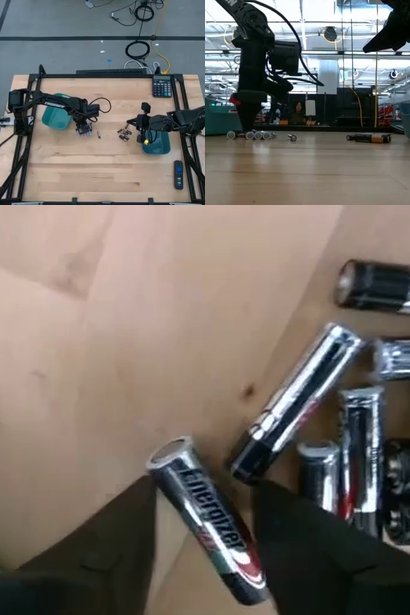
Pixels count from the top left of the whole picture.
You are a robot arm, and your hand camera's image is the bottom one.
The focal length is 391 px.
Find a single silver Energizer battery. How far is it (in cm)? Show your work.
Location: (209, 520)
Endpoints: (196, 535), (233, 512)
Size in the image = sqrt((233 - 196)**2 + (535 - 512)**2) = 44 px
Actual size ~ 1.1 cm
Depth = focal length * actual size / size in the image = 391 * 1.1 / 44 = 9.8 cm
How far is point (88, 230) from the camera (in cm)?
8.7
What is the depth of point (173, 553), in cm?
11.7
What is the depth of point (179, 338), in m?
0.094
